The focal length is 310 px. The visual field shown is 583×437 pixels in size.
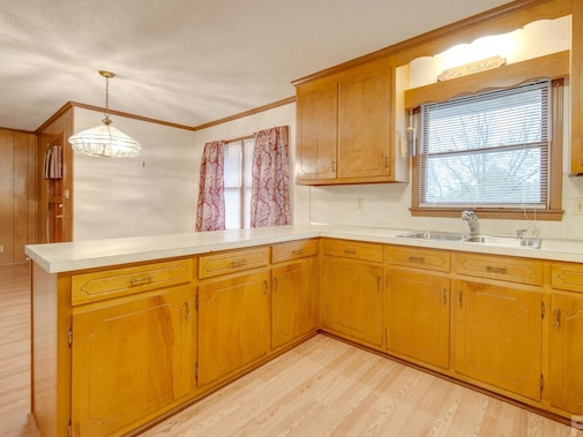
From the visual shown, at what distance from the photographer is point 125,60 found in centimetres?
295

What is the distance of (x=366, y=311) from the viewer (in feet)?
8.04

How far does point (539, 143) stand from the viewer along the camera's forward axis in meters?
2.07

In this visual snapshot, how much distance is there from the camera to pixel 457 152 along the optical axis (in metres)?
2.48

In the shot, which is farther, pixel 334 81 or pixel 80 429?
pixel 334 81

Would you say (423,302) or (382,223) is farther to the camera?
(382,223)

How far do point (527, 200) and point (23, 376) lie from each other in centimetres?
372

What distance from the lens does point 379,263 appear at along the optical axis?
234 cm

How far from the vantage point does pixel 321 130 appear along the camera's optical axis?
301 cm

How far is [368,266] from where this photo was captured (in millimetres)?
2408

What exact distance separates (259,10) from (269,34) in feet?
0.94

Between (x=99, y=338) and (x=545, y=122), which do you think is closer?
(x=99, y=338)

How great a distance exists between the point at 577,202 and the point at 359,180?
155 centimetres

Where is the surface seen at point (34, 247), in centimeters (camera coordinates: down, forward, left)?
(14, 172, 127)

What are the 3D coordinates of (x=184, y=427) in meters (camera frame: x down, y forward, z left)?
(1.09, 1.76, 0.55)

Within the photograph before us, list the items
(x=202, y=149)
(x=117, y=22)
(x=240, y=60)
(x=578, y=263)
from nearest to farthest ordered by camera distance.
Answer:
(x=578, y=263) → (x=117, y=22) → (x=240, y=60) → (x=202, y=149)

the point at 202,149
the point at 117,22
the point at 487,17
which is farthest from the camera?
the point at 202,149

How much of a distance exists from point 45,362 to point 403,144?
2.69 metres

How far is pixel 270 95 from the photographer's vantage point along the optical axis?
376cm

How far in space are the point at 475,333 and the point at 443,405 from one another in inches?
18.0

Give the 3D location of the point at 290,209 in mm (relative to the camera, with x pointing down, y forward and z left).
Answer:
(-122, 3884, -6)

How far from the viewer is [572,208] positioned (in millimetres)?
1926

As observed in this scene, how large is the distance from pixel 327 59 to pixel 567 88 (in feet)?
5.97
